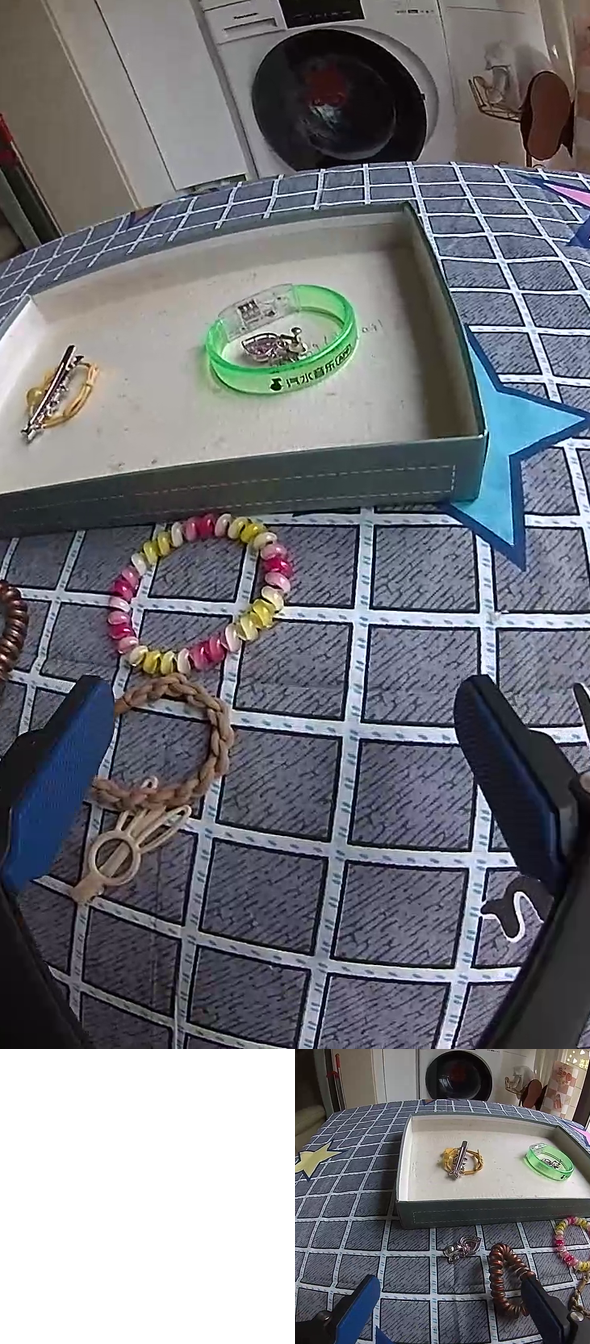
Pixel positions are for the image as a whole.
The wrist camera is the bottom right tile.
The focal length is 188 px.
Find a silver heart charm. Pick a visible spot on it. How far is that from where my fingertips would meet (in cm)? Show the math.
Where the fingertips would meet: pixel (449, 1273), depth ≈ 13.1 cm
Silver heart charm: pixel (463, 1249), depth ≈ 15.5 cm
Ahead = object depth - fingertip depth = 15.5 - 13.1 = 2.4 cm
Right of the fingertips ≈ 1.2 cm
Down from the fingertips ≈ -1.4 cm
Straight-line distance = √(ahead² + right² + down²) = √(2.4² + 1.2² + (-1.4)²) = 3.0 cm
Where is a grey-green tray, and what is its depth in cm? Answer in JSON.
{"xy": [509, 1216], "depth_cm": 17.0}
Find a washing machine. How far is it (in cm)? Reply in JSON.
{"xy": [460, 1066], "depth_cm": 91.5}
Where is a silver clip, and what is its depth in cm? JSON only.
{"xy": [462, 1159], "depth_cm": 21.9}
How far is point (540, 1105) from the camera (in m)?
0.969
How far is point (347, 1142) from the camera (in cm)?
27.8
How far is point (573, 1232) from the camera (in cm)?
17.7
